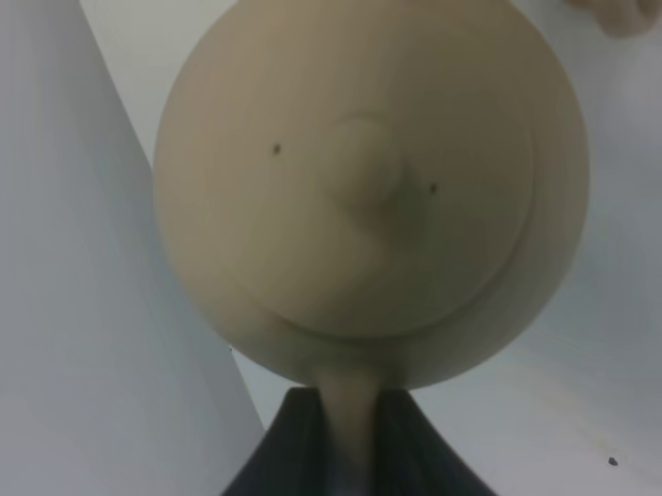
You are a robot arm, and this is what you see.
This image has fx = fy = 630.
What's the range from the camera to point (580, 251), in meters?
0.197 m.
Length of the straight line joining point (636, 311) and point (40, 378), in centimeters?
28.7 cm.
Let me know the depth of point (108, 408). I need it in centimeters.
34.2 cm.
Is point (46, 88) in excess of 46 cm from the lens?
No.
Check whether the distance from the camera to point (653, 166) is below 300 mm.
Yes.
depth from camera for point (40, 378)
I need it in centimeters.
33.4 cm.
